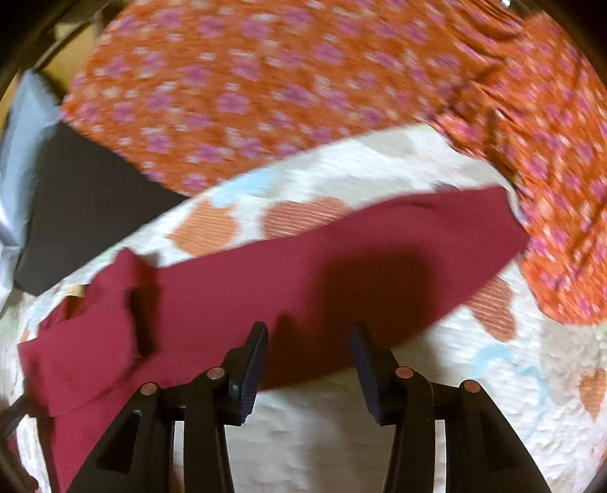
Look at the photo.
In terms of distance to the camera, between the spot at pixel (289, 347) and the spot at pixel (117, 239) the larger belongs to the spot at pixel (117, 239).
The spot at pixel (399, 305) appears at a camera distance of 153 mm.
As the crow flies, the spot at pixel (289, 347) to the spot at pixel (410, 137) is 325 mm.
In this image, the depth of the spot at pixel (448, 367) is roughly 129 mm.
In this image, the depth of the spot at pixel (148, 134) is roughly 217 mm.
